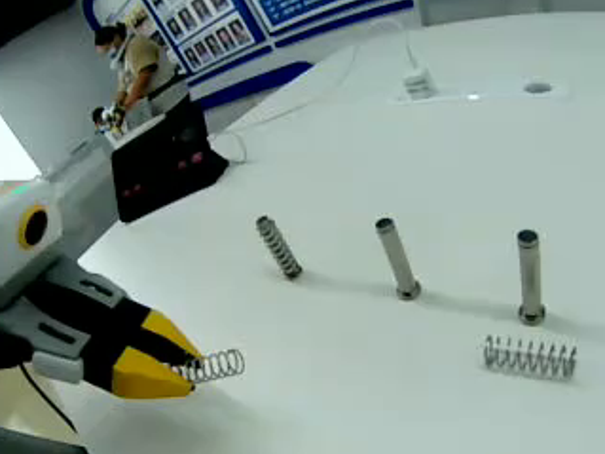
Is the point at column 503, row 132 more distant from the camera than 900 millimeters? no
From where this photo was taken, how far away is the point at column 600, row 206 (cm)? 23.6 centimeters
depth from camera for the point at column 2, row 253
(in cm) 17.5 centimeters
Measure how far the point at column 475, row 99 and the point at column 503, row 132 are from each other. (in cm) 11.6 centimeters
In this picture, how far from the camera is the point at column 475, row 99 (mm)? 468 millimeters
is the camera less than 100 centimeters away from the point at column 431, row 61 yes
